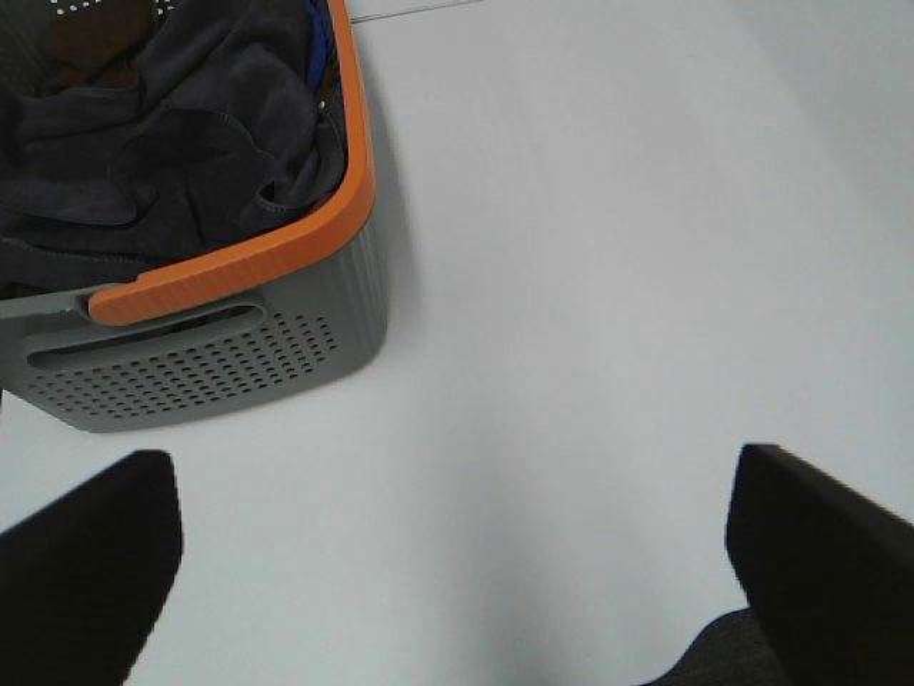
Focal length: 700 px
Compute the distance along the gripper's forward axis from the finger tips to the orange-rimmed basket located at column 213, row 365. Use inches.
~10.9 inches.
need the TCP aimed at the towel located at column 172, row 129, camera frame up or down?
Up.
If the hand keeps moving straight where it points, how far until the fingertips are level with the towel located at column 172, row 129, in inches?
~15.6 inches.
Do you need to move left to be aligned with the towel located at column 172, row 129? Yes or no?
Yes.
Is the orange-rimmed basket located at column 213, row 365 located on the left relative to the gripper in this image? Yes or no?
Yes.
